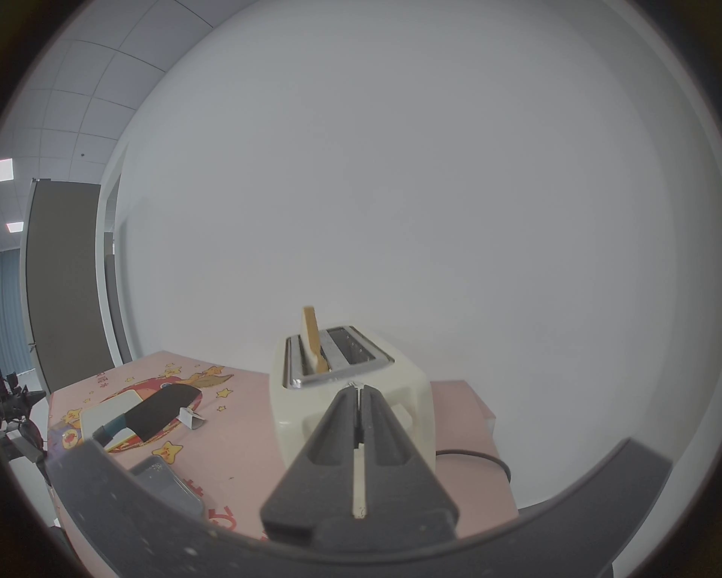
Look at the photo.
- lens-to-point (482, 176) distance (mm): 291
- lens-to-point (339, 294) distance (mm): 386
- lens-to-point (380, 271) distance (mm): 360
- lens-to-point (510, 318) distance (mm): 306
